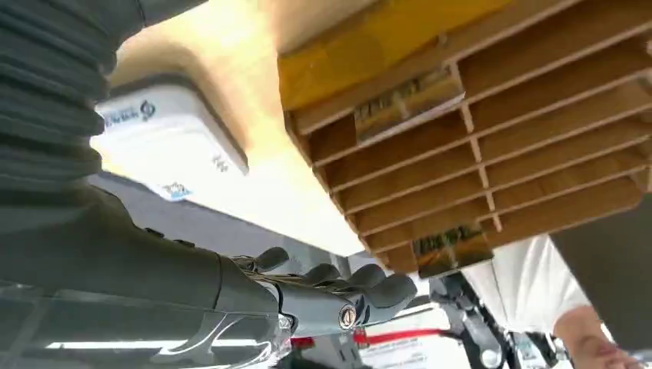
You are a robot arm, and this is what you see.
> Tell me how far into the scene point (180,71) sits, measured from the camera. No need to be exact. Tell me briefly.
The range from the camera to point (180,71) is 9 inches.
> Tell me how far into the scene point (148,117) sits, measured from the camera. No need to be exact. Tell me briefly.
The range from the camera to point (148,117) is 9 inches.
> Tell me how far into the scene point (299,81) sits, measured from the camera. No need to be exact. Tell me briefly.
The range from the camera to point (299,81) is 9 inches.
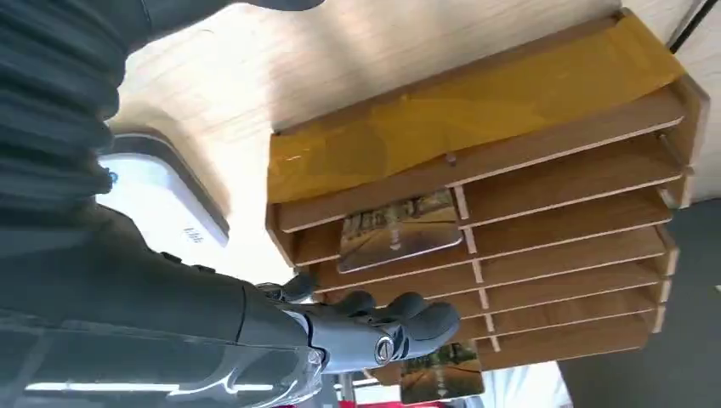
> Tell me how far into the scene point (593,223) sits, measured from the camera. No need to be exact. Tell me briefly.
The range from the camera to point (593,223) is 8 inches.
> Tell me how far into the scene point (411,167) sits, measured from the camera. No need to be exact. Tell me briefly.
The range from the camera to point (411,167) is 7 inches.
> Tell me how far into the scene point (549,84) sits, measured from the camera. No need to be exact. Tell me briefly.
The range from the camera to point (549,84) is 7 inches.
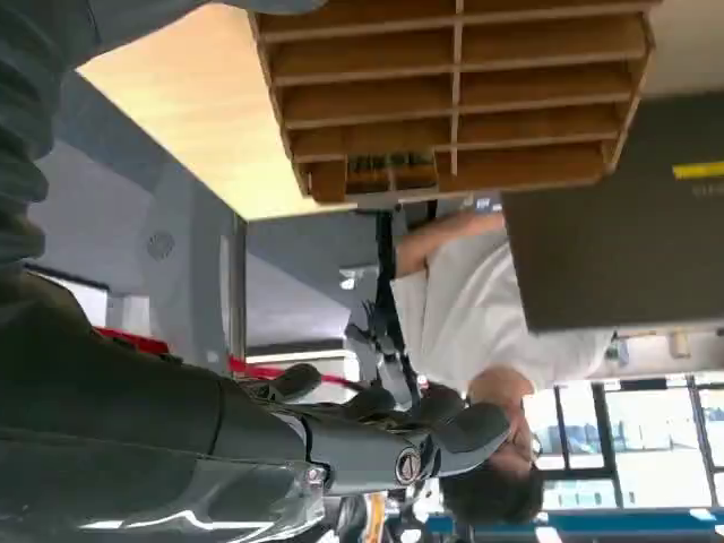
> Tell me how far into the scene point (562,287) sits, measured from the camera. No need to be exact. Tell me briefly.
The range from the camera to point (562,287) is 14 inches.
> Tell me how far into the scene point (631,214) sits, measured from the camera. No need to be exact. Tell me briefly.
The range from the camera to point (631,214) is 15 inches.
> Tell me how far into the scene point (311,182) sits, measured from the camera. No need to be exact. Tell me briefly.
The range from the camera to point (311,182) is 13 inches.
